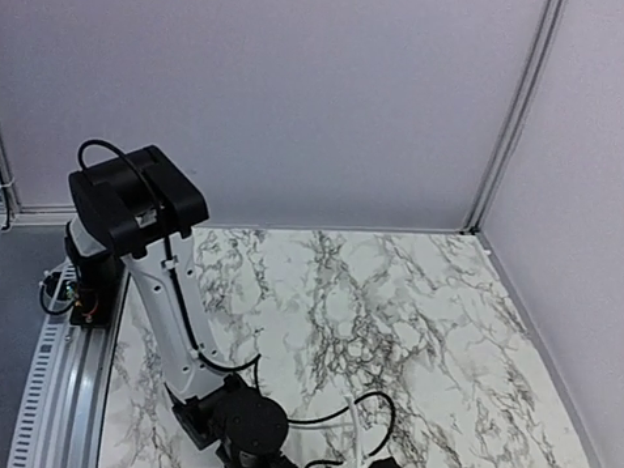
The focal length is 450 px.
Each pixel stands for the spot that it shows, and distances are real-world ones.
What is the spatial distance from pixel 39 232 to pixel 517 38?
1003 millimetres

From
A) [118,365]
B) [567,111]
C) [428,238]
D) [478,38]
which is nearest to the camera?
[118,365]

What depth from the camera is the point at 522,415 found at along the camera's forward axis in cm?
60.7

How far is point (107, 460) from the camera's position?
1.561ft

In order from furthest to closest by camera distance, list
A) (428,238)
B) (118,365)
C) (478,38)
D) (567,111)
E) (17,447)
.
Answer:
(428,238)
(478,38)
(567,111)
(118,365)
(17,447)

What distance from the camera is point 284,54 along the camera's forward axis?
732 millimetres

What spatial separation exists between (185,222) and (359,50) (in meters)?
0.52

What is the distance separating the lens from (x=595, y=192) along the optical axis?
2.080 feet

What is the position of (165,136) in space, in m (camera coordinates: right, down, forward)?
(-0.271, -0.183, 0.798)

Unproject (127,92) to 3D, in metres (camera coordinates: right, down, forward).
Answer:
(-0.325, -0.254, 0.729)

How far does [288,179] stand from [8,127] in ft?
1.87

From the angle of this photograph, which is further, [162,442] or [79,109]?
[79,109]

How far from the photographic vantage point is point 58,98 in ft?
2.32

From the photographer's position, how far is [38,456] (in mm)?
459

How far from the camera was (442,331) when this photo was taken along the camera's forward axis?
2.385ft

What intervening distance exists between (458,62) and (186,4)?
493mm

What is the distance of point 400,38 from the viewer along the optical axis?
0.74 m

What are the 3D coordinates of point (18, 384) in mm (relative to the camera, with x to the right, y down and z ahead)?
(-425, 211, 532)

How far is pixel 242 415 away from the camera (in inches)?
15.01

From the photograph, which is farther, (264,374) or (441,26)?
(441,26)

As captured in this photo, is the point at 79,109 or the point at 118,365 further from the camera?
the point at 79,109

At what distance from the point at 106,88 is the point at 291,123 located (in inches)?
13.52

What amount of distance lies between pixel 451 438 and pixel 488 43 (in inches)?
27.04
